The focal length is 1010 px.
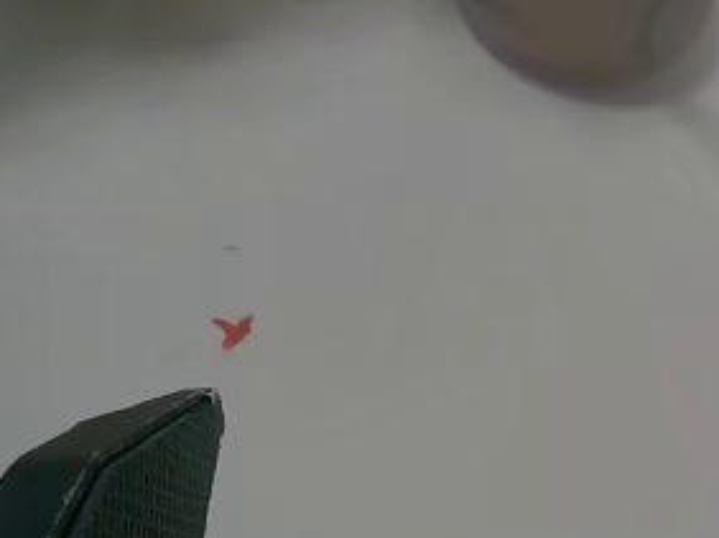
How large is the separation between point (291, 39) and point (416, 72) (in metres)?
0.048

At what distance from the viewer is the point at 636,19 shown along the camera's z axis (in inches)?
15.98

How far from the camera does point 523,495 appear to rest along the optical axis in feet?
0.985

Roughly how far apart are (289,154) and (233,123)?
23mm

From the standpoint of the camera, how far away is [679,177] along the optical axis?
36.9 centimetres

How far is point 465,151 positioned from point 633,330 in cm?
8.9

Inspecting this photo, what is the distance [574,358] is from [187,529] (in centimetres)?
24.8

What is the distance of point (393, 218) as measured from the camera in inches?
13.69

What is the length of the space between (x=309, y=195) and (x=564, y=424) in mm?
116

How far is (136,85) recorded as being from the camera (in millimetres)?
369

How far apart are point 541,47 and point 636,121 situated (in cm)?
4.7

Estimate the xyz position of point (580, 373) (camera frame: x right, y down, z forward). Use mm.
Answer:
(72, 34, 323)

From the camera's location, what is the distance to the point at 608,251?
13.74 inches

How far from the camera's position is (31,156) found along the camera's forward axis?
0.350 m

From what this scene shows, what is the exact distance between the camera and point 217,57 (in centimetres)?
37.8

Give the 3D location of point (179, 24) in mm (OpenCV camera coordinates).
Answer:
(-65, -89, 385)

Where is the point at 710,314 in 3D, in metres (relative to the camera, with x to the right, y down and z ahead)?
(0.122, 0.016, 0.339)

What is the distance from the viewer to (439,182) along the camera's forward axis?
0.357 metres
